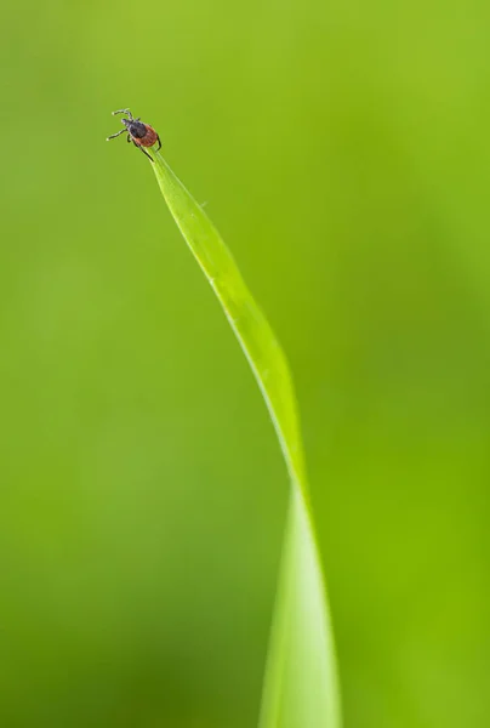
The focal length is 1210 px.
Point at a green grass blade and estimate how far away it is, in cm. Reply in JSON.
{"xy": [302, 563], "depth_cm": 9.5}
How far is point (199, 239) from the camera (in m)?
0.089
